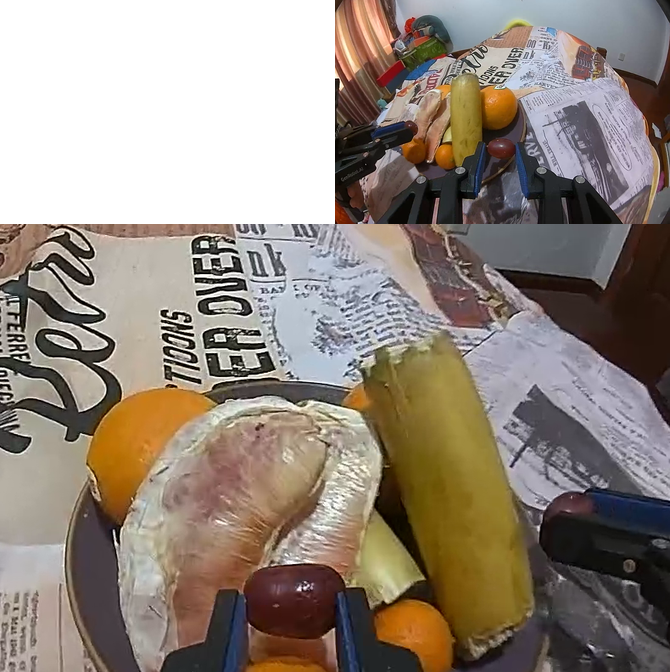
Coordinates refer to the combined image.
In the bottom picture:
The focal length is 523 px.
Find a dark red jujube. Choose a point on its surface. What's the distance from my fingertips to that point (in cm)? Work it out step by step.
Where the fingertips would meet: pixel (295, 609), depth ≈ 13.1 cm
Dark red jujube: pixel (296, 601), depth ≈ 12.0 cm
Forward = object depth - fingertip depth = 12.0 - 13.1 = -1.1 cm
Right of the fingertips ≈ 0.0 cm
Down from the fingertips ≈ -0.5 cm
Distance = √(forward² + right² + down²) = √((-1.1)² + 0.0² + (-0.5)²) = 1.2 cm
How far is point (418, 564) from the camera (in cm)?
17.9
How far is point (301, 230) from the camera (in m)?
0.478
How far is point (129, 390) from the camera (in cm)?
27.2
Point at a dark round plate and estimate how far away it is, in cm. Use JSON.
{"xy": [93, 597], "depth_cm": 16.6}
